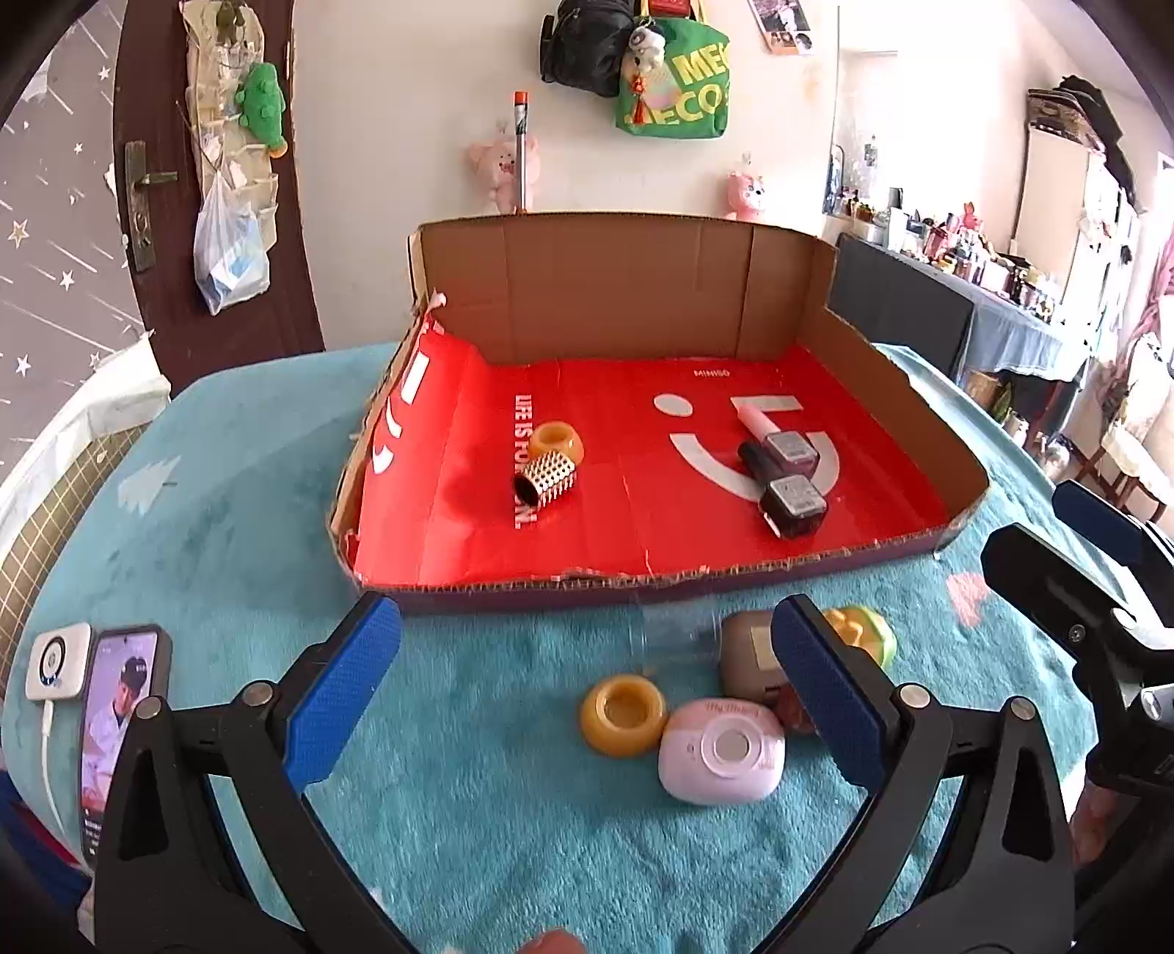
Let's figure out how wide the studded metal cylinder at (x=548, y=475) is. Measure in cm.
About 2.6 cm, judging by the image.
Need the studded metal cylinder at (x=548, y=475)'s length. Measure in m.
0.038 m, roughly.
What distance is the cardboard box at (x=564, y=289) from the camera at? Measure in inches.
It's roughly 14.3 in from the lens.
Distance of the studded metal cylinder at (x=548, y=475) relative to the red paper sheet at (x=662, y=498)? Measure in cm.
That's roughly 7.1 cm.
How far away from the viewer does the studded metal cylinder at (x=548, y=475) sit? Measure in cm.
Maybe 25.5 cm.
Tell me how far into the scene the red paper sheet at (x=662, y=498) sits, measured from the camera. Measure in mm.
It's 272 mm away.
